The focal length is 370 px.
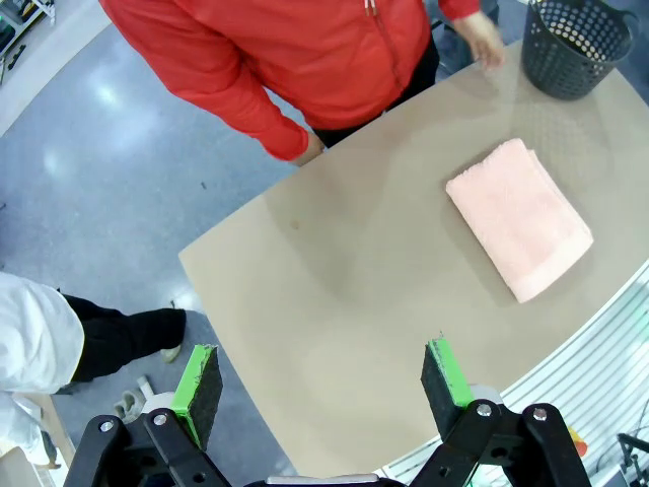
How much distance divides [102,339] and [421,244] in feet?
3.320

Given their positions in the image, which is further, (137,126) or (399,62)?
(137,126)

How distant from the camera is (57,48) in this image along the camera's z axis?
2.256 m

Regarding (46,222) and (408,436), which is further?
(46,222)

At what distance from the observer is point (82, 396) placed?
1.760m

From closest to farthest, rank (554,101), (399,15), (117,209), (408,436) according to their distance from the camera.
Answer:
(399,15)
(408,436)
(554,101)
(117,209)

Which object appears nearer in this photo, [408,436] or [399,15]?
[399,15]

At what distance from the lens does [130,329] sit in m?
1.205

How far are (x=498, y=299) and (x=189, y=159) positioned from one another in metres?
1.736

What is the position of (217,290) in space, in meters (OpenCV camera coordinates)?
(-0.221, 0.086, 0.743)

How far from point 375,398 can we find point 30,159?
3.069 metres

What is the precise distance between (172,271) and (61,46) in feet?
8.120

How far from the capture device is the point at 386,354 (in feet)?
2.164

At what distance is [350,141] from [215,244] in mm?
360

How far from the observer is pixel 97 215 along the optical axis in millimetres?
1947

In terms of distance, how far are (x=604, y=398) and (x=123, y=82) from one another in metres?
2.994

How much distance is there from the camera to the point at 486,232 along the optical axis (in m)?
0.614

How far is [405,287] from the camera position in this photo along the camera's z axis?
0.678 m

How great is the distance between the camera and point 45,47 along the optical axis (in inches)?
85.62

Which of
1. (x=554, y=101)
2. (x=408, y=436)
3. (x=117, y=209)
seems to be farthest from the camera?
(x=117, y=209)

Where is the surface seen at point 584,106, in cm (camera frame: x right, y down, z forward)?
(62.3, -34.2, 67.4)

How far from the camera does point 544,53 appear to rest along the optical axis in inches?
22.78

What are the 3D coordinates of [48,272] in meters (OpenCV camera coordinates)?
(-1.833, 0.153, 1.965)
